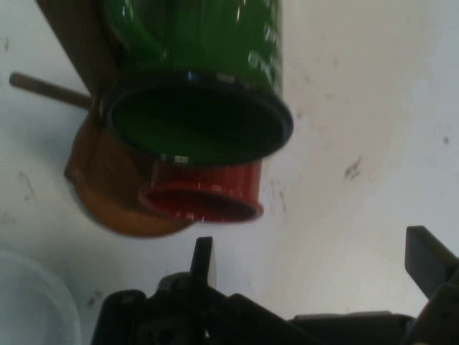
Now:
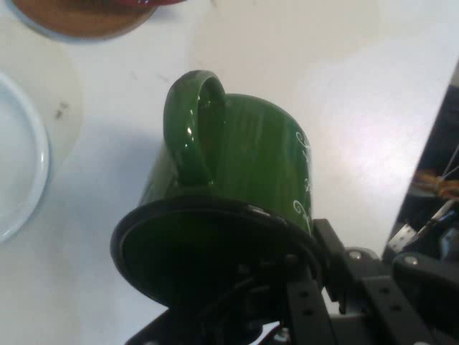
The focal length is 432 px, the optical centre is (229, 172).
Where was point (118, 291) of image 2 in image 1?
out of view
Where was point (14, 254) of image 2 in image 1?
out of view
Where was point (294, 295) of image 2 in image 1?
on the gripper
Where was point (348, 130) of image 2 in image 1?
out of view
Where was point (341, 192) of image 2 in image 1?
out of view
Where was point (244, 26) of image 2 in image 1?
[270, 252]
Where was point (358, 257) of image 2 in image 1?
on the gripper
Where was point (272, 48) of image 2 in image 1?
[292, 277]
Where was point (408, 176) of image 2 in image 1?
out of view
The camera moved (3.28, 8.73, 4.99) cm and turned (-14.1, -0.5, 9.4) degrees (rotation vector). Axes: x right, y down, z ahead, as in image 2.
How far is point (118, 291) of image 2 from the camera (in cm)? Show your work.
In image 1: out of view, so can't triangulate
Depth ~ 35.7 cm
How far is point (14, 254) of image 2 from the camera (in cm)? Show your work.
In image 1: out of view, so can't triangulate
Depth ~ 35.5 cm
